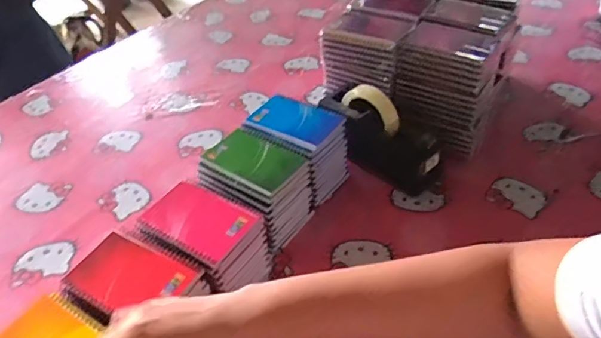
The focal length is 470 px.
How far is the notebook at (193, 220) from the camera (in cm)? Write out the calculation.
Edge pixels: (160, 198), (243, 249)
Real size ~ 11.7 cm
Size in the image = sqrt((243 - 160)**2 + (249 - 198)**2) = 97 px
Depth = focal length * real size / size in the image = 470 * 11.7 / 97 = 56.7 cm
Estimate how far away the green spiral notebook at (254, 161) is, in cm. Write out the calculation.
Edge pixels: (200, 162), (308, 169)
Real size ~ 14.7 cm
Size in the image = sqrt((308 - 200)**2 + (169 - 162)**2) = 108 px
Depth = focal length * real size / size in the image = 470 * 14.7 / 108 = 64.0 cm
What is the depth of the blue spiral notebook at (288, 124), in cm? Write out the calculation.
Edge pixels: (244, 124), (344, 118)
Real size ~ 14.9 cm
Size in the image = sqrt((344 - 244)**2 + (124 - 118)**2) = 100 px
Depth = focal length * real size / size in the image = 470 * 14.9 / 100 = 70.0 cm
